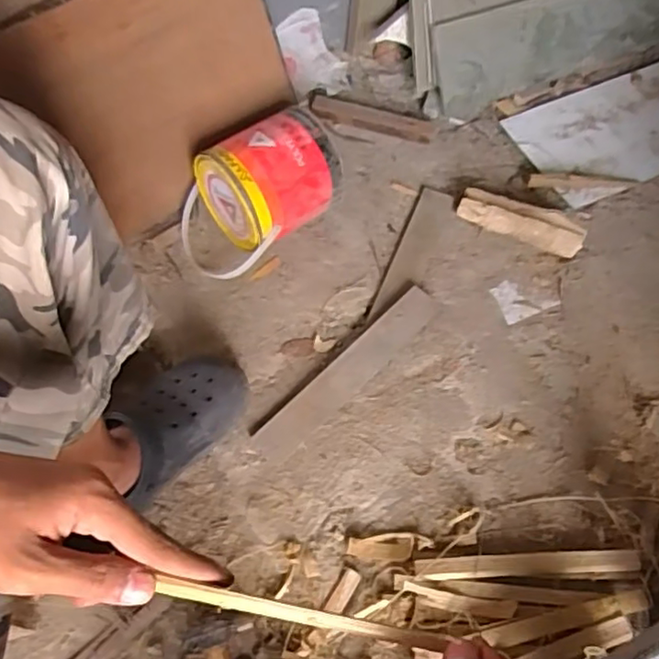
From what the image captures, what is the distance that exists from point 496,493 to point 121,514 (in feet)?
1.92

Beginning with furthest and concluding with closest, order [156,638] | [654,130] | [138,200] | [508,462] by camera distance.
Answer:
[654,130] > [138,200] > [508,462] > [156,638]

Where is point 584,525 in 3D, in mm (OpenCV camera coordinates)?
(326, 254, 753)

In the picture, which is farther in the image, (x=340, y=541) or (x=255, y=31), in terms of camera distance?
(x=255, y=31)

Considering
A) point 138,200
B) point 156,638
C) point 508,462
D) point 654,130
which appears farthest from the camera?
point 654,130

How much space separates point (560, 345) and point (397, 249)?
28.4 centimetres

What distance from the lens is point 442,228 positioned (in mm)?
981

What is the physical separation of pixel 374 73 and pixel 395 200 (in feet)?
0.93

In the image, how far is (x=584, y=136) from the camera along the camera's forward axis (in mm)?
1114

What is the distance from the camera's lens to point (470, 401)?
842 millimetres

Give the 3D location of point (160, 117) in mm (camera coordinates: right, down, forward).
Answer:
(-233, -287, 886)

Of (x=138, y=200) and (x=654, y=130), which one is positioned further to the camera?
(x=654, y=130)

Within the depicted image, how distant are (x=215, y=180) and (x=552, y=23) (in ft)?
2.29

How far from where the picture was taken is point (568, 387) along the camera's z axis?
85.8 centimetres

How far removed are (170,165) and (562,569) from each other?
0.76 meters

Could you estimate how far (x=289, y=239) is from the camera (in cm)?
94.7

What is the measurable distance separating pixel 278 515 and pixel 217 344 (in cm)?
24.8

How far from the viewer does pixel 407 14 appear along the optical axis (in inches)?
41.05

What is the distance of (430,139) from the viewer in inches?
42.68

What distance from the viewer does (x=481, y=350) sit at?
883mm

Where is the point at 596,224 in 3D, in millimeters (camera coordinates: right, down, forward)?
(443, -167, 1016)

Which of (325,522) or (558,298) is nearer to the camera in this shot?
(325,522)

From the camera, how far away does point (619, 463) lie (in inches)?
31.48
